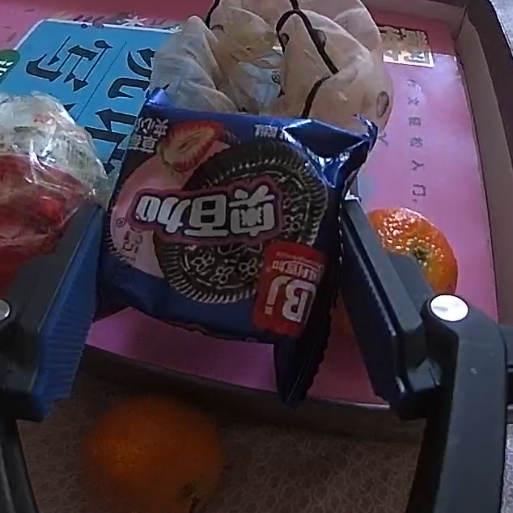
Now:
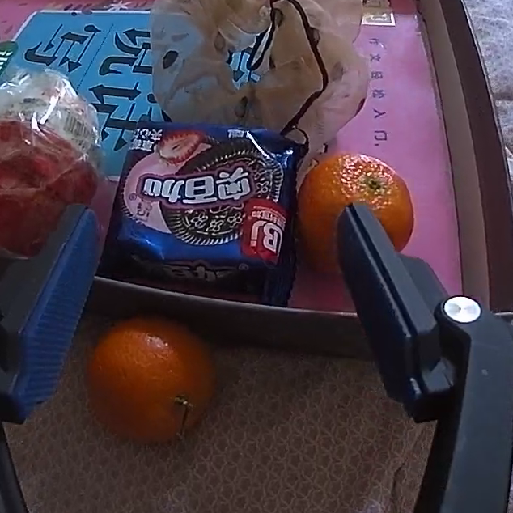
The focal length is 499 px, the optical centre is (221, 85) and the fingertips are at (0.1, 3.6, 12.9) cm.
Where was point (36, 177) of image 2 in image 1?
[42, 221]
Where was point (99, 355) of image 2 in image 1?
[90, 432]
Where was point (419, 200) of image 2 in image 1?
[458, 264]
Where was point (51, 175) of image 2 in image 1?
[59, 217]
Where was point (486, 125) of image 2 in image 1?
out of view
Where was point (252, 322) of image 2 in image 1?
[266, 401]
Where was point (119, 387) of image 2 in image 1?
[113, 471]
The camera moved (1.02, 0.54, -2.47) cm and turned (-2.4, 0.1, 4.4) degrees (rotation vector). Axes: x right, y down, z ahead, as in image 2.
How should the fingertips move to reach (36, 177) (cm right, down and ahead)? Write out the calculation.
Same point in image 1: (42, 221)
Lens distortion: too large to triangulate
Depth by eye ≈ 14.2 cm
Right of the camera ≈ -5.6 cm
Down from the camera ≈ 2.8 cm
From the fingertips = (right, down, depth) - fingertips = (-5.6, 2.8, 14.2) - (0.1, 3.6, 12.9) = (-5.7, -0.8, 1.3) cm
Would the fingertips close on that exact spot? no
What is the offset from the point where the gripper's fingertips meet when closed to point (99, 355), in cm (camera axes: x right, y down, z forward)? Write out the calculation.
Same point in image 1: (90, 432)
Lens distortion: too large to triangulate
Depth by eye ≈ 12.1 cm
Right of the camera ≈ -3.4 cm
Down from the camera ≈ 7.5 cm
From the fingertips = (right, down, depth) - fingertips = (-3.4, 7.5, 12.1) - (0.1, 3.6, 12.9) = (-3.5, 3.9, -0.8) cm
Would the fingertips close on that exact spot? no
